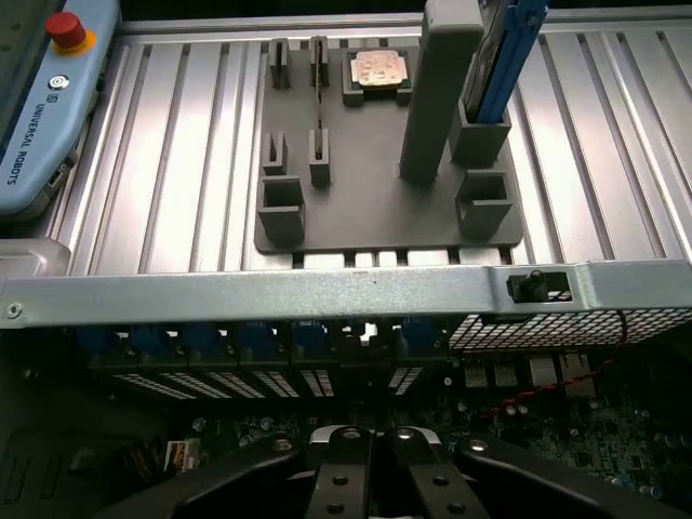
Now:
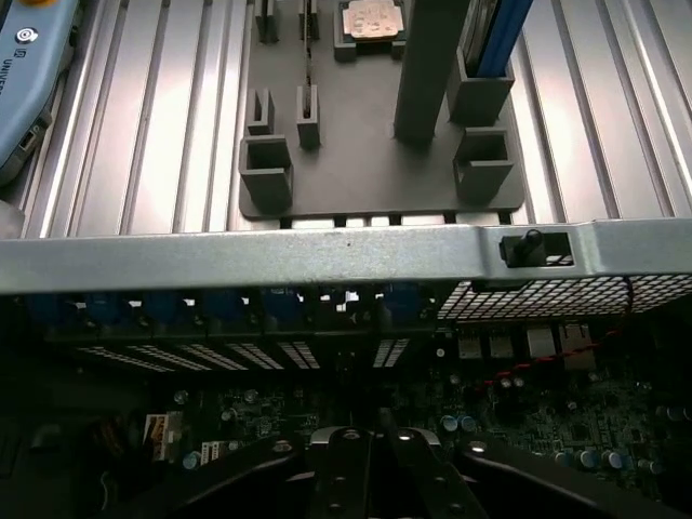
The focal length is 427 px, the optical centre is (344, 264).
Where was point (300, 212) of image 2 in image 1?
[311, 247]
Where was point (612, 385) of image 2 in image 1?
[612, 413]
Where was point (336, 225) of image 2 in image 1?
[347, 259]
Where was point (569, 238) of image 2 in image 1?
[567, 276]
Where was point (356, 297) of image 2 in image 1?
[375, 329]
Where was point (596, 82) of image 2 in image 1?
[587, 129]
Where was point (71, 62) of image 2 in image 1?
[96, 106]
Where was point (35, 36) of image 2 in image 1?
[66, 83]
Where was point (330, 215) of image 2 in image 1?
[340, 250]
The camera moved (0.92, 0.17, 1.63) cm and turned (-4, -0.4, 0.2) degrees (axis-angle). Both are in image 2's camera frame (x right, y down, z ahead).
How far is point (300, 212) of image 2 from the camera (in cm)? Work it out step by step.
In image 1: (311, 247)
Lens distortion: small
Without the rotation = (311, 247) rotated by (4, 0.4, -0.2) degrees = (314, 217)
Parallax in x = 314 - 300 = 14 px
Pixels from centre = 314 - 344 = -30 px
Depth = (focal length * move right - pixels from centre * move ahead) / parallax = (427 * 0.92 - (-30) * 1.63) / 14 = (392.84 - (-48.9)) / 14 = 441.74 / 14 = 31.6 cm
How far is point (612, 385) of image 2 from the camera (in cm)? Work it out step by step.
In image 1: (612, 413)
Lens distortion: small
Without the rotation = (612, 413) rotated by (4, 0.4, -0.2) degrees = (611, 380)
Parallax in y = 380 - 385 = -5 px, too small to triangulate
Estimated depth ≈ 24.6 cm
